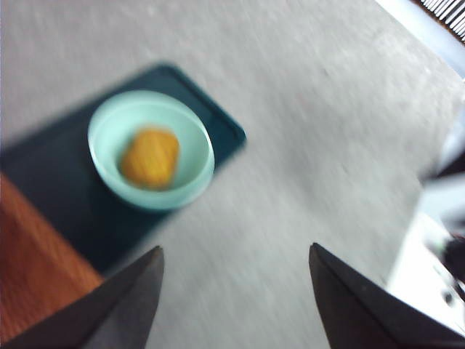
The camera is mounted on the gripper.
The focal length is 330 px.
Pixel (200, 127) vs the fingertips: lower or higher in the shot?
Higher.
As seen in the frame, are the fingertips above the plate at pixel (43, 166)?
No.
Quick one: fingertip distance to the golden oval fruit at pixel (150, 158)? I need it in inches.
About 10 in.
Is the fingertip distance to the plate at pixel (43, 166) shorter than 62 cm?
Yes.
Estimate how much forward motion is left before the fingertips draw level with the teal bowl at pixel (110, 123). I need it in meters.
About 0.25 m.
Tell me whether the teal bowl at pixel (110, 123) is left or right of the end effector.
Left.
